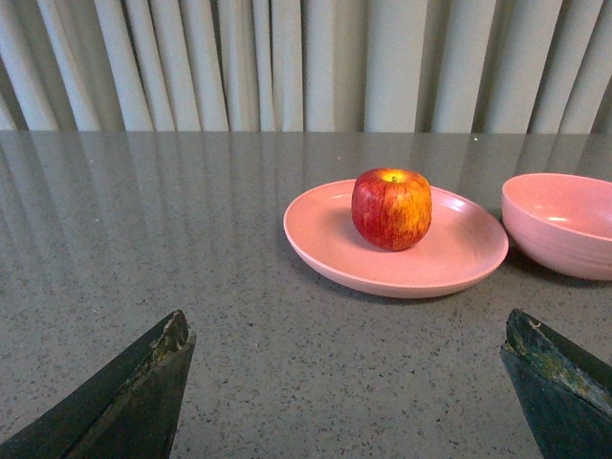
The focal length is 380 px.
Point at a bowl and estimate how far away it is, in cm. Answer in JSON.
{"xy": [556, 214], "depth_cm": 37.8}
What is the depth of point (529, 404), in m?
0.088
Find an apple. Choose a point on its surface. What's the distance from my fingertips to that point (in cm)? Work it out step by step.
Where the fingertips would meet: pixel (339, 315), depth ≈ 10.2 cm
Apple: pixel (392, 198), depth ≈ 30.4 cm
Forward = object depth − fingertip depth = 30.4 − 10.2 = 20.2 cm
Right of the fingertips ≈ 6.0 cm
Down from the fingertips ≈ -5.0 cm
Straight-line distance = √(forward² + right² + down²) = √(20.2² + 6.0² + (-5.0)²) = 21.7 cm
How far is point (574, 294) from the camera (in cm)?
29.9
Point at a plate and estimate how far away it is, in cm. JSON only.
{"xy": [462, 249], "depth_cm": 34.3}
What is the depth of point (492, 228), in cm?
33.7
